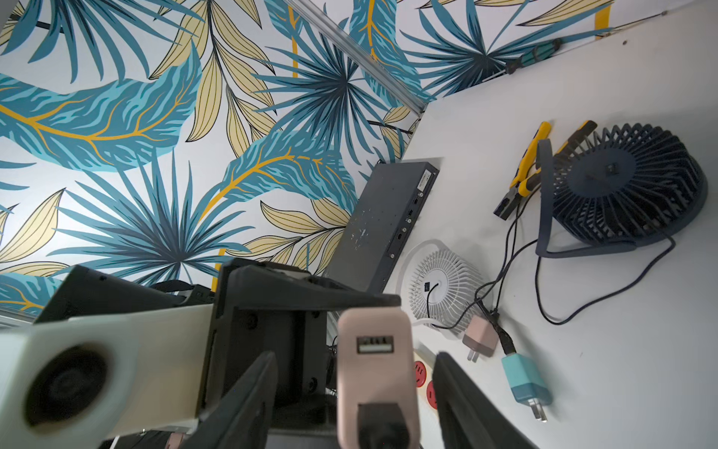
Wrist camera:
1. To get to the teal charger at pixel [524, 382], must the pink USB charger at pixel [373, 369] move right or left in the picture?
Right
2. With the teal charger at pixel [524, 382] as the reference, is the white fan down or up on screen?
Up
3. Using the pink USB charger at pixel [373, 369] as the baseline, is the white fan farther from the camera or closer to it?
Farther
